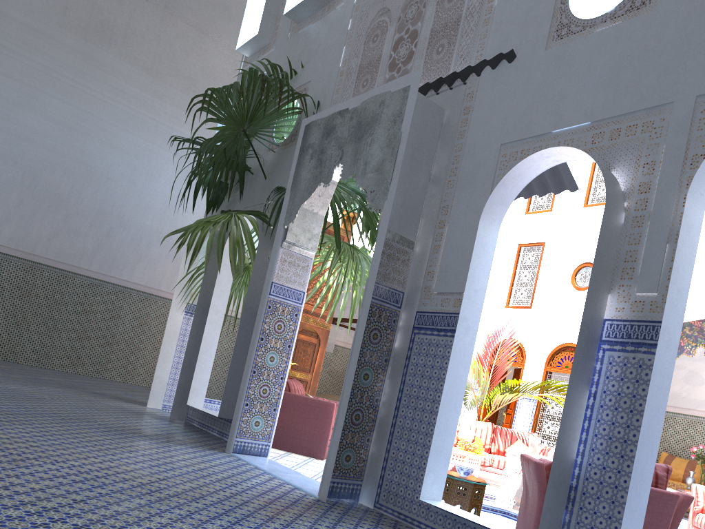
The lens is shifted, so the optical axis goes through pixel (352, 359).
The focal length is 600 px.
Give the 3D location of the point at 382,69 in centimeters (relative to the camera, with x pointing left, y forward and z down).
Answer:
(-20, 412, -198)

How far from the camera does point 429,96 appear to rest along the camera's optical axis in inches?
144

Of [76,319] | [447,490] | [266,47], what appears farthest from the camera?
[76,319]

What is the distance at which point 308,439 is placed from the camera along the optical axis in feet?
17.9

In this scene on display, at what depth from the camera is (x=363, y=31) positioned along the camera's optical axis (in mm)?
4429

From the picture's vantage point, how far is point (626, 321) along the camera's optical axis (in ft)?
7.73

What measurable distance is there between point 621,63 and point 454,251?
3.64ft

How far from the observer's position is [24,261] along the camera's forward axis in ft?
25.3

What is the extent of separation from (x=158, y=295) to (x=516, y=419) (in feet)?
17.6

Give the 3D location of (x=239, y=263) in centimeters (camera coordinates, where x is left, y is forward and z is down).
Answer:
(90, 484, -77)

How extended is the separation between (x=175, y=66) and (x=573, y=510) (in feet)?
28.0

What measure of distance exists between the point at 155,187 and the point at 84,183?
0.95 meters

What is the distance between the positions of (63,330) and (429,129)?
636cm

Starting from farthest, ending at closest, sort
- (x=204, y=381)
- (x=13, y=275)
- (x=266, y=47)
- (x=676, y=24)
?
(x=13, y=275), (x=266, y=47), (x=204, y=381), (x=676, y=24)

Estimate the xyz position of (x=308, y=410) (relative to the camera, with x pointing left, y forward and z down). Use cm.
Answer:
(40, 545, 45)

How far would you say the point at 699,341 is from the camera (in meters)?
6.85

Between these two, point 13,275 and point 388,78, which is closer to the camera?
point 388,78

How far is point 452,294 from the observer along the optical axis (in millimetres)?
3140

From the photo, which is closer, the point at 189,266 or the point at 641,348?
the point at 641,348

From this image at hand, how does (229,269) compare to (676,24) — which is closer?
(676,24)

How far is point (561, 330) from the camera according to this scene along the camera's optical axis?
7.99m

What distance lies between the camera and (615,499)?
2.25 metres

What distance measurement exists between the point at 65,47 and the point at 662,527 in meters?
8.56
